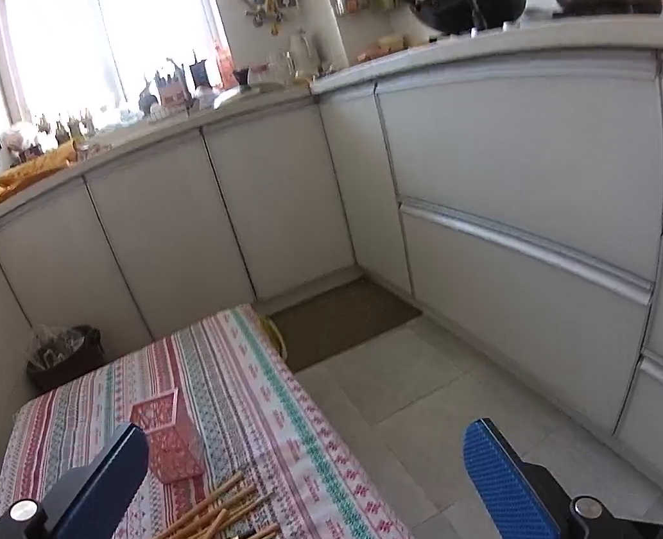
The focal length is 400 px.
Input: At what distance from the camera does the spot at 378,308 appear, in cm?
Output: 133.8 centimetres
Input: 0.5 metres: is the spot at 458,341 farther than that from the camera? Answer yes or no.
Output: yes
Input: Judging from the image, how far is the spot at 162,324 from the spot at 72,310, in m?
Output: 0.328 metres
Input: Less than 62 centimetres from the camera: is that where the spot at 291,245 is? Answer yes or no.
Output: no
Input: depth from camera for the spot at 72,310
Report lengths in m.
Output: 1.113 metres
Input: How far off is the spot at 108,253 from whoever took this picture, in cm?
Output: 112.4 centimetres
